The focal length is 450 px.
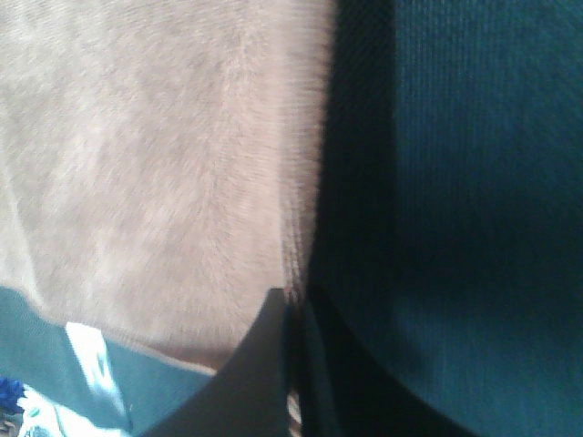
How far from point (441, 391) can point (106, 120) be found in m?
0.146

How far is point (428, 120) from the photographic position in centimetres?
10.7

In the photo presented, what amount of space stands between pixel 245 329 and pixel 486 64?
0.113 metres

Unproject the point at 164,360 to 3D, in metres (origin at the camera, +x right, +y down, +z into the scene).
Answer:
(-0.056, 0.070, 0.203)

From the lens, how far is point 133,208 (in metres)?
0.179

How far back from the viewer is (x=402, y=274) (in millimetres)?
122

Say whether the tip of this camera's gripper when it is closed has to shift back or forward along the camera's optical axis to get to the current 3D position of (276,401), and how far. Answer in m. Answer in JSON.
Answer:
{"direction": "back", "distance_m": 0.051}

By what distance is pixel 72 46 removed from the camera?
0.561ft

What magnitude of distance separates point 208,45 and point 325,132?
0.046 metres

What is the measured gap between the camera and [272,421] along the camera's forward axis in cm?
6.3

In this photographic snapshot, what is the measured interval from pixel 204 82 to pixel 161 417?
6.60 inches

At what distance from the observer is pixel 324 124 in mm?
122

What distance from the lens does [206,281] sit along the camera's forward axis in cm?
16.7

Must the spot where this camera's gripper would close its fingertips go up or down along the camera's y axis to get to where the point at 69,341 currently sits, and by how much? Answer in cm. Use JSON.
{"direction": "down", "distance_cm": 4.6}

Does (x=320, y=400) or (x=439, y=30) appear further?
(x=439, y=30)

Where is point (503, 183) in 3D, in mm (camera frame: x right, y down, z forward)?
(47, -4, 102)

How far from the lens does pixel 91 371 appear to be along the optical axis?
0.254 meters

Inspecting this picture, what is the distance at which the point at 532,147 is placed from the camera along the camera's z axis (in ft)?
0.318

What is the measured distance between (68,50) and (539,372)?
0.185 meters

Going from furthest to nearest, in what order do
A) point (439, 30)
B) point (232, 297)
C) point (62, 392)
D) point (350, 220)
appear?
point (62, 392), point (232, 297), point (350, 220), point (439, 30)

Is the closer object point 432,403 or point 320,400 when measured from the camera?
point 320,400

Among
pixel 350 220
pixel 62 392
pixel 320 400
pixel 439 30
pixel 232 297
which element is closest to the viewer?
pixel 320 400

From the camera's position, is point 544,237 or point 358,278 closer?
point 544,237

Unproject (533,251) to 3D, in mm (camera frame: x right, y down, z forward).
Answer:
(54, 11, 103)

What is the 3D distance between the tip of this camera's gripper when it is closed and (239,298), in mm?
42

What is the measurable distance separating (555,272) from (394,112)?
51 mm

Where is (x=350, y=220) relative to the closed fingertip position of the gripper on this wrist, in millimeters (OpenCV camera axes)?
(16, -26, 6)
